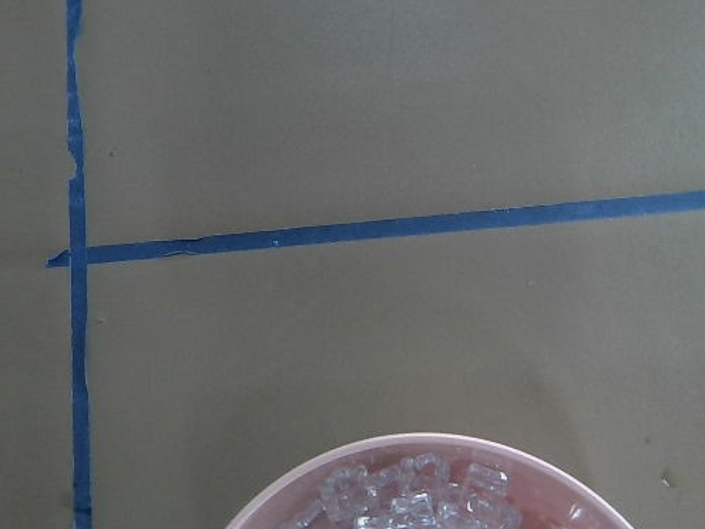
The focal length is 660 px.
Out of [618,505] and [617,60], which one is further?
[617,60]

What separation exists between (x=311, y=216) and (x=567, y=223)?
140mm

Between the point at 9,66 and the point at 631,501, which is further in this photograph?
the point at 9,66

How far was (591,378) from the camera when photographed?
35.0 cm

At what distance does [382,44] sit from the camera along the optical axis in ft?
1.24

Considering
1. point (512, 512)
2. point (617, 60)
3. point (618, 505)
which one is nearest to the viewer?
point (512, 512)

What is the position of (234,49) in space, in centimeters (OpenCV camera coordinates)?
(-6.9, -12.6, 38.2)

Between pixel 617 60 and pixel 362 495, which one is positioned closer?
pixel 362 495

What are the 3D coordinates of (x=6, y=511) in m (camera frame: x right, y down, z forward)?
(-0.191, 0.136, 0.362)

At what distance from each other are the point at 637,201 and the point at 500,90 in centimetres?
9.6

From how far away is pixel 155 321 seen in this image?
368 mm

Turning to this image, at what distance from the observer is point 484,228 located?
36.2 cm

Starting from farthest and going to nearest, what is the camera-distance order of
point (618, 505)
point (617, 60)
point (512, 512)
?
point (617, 60) → point (618, 505) → point (512, 512)

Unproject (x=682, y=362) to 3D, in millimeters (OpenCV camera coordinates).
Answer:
(173, 51, 348)

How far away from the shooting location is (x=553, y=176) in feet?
1.19

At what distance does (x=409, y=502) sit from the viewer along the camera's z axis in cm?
30.3

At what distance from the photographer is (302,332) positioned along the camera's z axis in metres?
0.36

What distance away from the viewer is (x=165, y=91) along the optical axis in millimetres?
382

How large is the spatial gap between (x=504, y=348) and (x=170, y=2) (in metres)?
0.28

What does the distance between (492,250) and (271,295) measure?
124 millimetres

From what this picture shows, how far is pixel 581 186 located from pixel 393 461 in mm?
180

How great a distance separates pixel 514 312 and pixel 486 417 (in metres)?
0.06

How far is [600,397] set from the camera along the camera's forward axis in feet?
1.14
